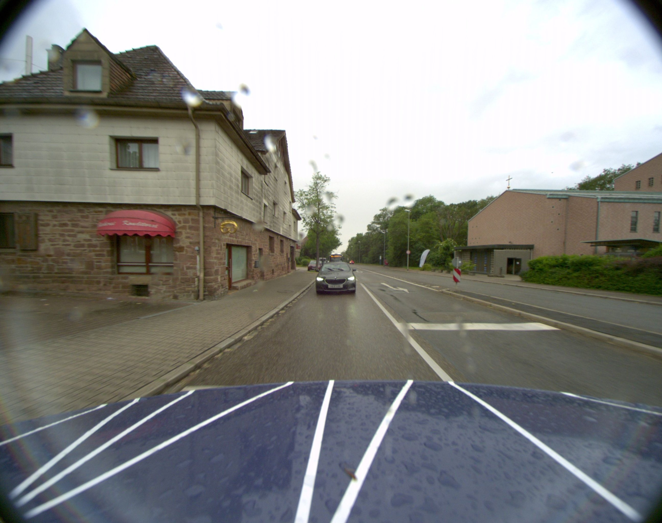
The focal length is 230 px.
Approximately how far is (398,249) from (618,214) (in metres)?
31.1

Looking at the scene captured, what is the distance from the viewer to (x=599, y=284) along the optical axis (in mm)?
13273

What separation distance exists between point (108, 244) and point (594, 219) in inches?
1568

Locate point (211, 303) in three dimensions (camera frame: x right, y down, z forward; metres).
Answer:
(-4.10, 1.34, 7.90)

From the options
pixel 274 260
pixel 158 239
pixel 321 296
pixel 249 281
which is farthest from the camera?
pixel 274 260

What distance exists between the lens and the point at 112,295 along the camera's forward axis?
781 cm

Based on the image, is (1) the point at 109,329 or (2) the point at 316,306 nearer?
(1) the point at 109,329

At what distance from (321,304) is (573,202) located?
3497cm

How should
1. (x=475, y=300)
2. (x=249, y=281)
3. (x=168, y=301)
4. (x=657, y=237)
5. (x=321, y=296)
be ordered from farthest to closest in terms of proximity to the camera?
(x=657, y=237) > (x=249, y=281) > (x=321, y=296) > (x=475, y=300) > (x=168, y=301)

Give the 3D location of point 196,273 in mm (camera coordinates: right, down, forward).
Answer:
(-4650, 326, 7926)

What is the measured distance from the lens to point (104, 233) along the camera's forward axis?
708 cm

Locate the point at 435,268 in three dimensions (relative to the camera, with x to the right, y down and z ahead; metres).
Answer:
(15.80, 0.71, 35.56)

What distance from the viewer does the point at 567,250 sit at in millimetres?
27703

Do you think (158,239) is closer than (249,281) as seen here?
Yes

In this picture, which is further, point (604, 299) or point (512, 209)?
point (512, 209)

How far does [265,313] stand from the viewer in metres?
7.14

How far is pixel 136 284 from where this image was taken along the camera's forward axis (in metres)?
7.78

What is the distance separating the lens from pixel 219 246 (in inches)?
340

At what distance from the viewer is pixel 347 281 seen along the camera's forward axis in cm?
1108

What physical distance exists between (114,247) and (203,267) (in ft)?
10.7

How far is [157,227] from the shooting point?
7.37 metres

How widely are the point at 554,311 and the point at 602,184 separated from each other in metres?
64.3

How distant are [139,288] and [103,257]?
1655 millimetres
